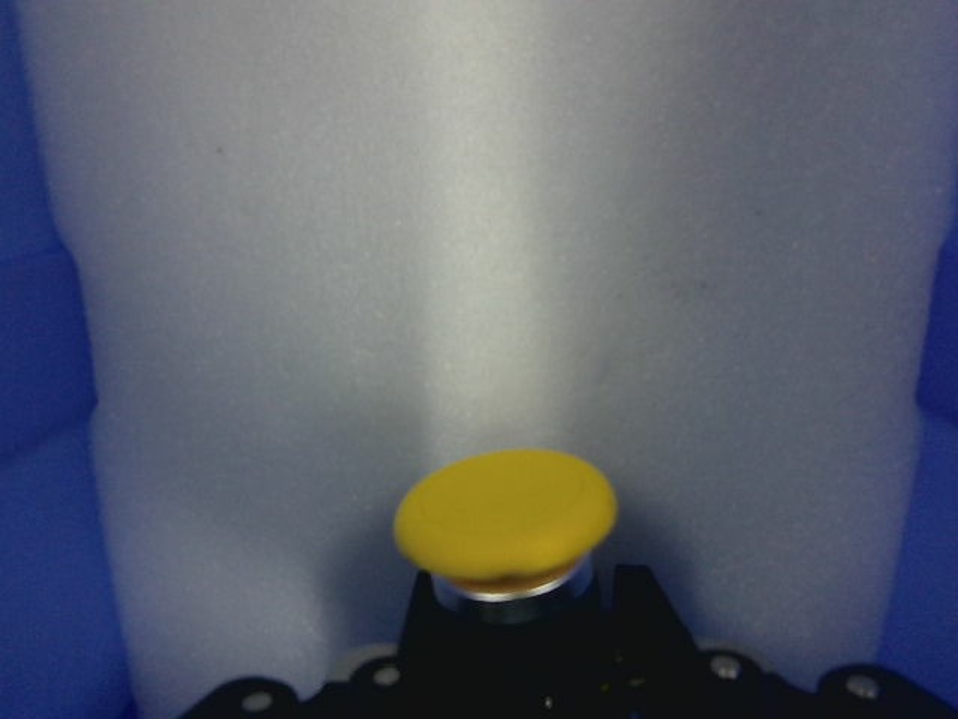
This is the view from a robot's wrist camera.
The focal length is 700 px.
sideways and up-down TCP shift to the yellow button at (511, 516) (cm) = 1 to the left and 3 up
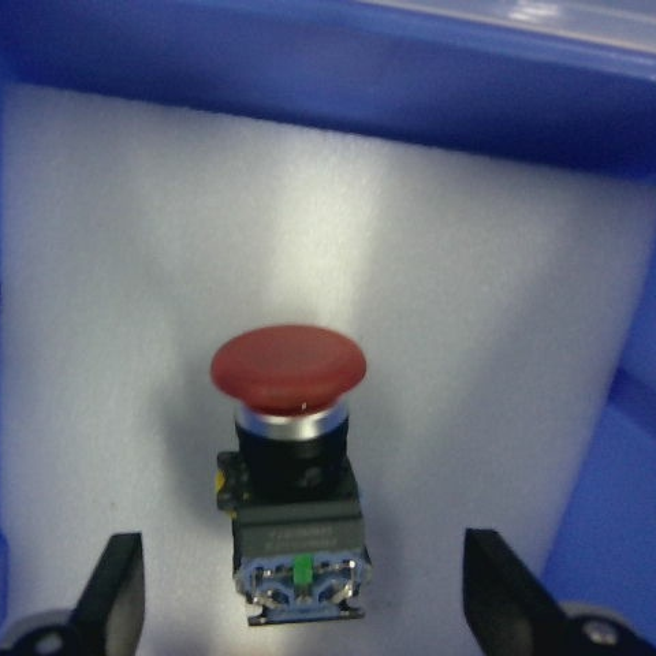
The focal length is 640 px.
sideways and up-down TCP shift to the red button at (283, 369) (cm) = 0 to the left and 5 up
